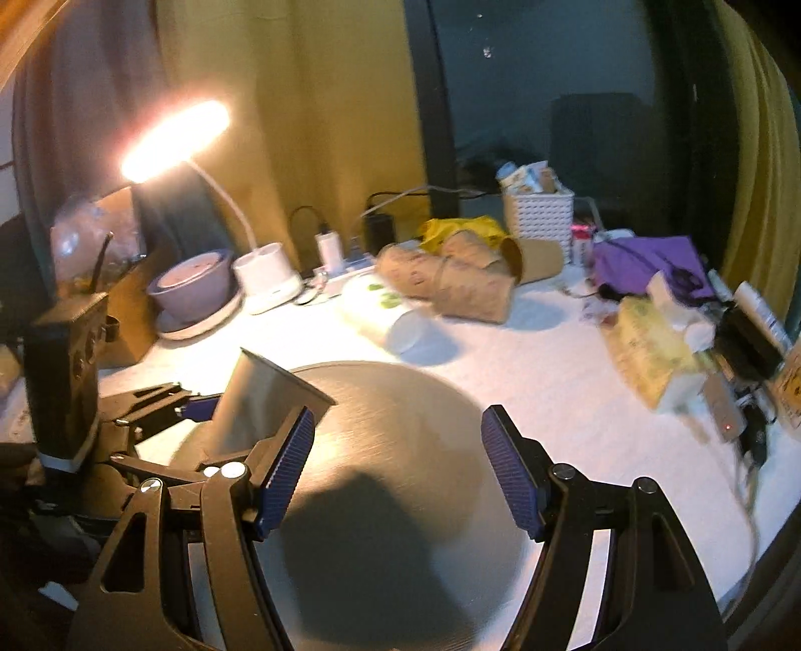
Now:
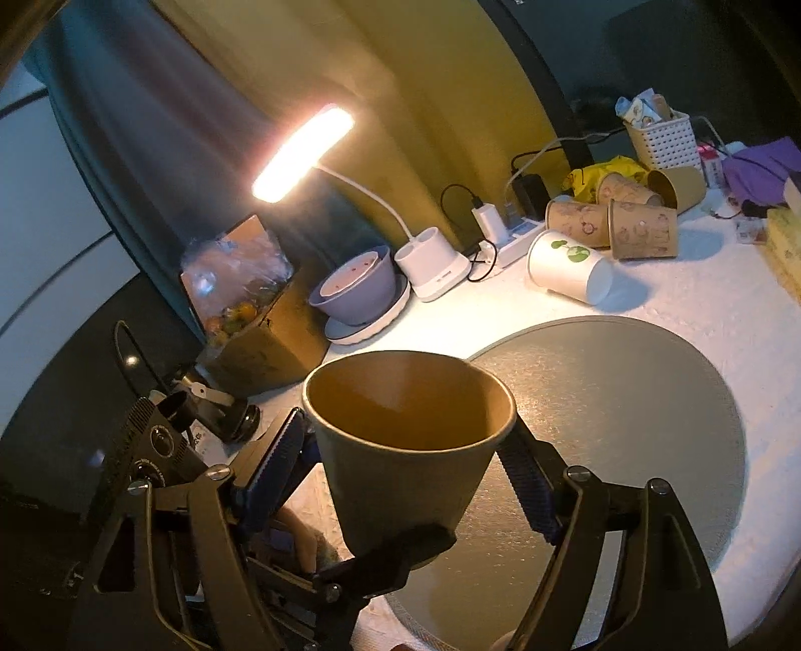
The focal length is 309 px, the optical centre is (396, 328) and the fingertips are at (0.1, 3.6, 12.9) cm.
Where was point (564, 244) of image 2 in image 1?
[380, 288]
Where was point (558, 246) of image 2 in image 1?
[374, 289]
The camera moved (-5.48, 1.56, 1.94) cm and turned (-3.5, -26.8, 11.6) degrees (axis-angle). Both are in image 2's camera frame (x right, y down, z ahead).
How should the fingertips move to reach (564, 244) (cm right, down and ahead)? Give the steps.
Same point in image 1: (380, 288)
Lens distortion: too large to triangulate
Estimated depth ~ 27.7 cm
Right of the camera ~ 17.4 cm
Down from the camera ~ -8.7 cm
Offset = (right, down, depth) - fingertips = (17.4, -8.7, 27.7) - (0.1, 3.6, 12.9) = (17.3, -12.3, 14.8) cm
Between the fingers? no
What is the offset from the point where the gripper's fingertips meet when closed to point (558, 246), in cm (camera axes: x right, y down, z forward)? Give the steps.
Same point in image 1: (374, 289)
Lens distortion: too large to triangulate
Estimated depth ~ 28.0 cm
Right of the camera ~ 16.7 cm
Down from the camera ~ -8.5 cm
Offset = (right, down, depth) - fingertips = (16.7, -8.5, 28.0) - (0.1, 3.6, 12.9) = (16.6, -12.1, 15.1) cm
Between the fingers? no
